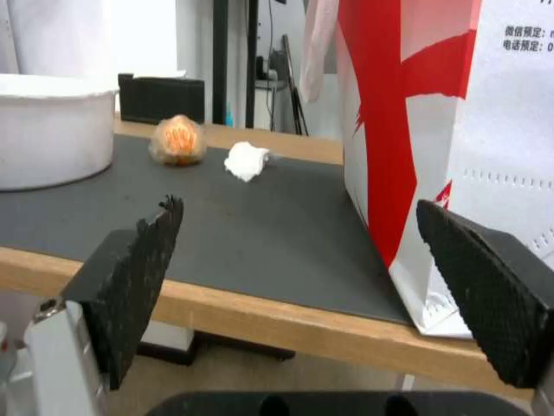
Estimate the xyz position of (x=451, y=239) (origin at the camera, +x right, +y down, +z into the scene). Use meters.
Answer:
(0.064, 0.009, 0.102)

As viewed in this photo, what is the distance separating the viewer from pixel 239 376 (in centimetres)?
114.5

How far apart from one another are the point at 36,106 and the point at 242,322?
1.021 ft

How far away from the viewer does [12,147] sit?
1.076 feet

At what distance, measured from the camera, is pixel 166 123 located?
1.560 ft

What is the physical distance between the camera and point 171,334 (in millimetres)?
1172

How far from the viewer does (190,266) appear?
10.13 inches

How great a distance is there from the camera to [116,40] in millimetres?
846

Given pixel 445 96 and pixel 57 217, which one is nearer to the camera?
pixel 445 96

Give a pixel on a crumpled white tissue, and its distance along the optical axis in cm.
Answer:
(246, 160), 49.7 cm

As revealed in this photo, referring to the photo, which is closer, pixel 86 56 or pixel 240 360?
pixel 86 56

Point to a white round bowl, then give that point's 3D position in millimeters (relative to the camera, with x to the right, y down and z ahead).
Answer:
(52, 130), at (-276, -69, 343)

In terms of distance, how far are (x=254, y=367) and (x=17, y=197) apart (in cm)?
101.5

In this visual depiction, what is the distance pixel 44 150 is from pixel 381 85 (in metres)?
0.391

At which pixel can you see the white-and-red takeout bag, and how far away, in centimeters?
[462, 116], 18.0 centimeters

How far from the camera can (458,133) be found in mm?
183

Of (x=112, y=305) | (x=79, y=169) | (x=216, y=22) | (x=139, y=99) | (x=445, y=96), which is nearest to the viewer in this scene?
(x=112, y=305)

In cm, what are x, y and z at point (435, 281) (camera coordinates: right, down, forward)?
(11.3, 4.1, 20.0)

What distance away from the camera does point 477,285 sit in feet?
0.293

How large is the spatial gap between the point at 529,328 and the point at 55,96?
0.435 meters
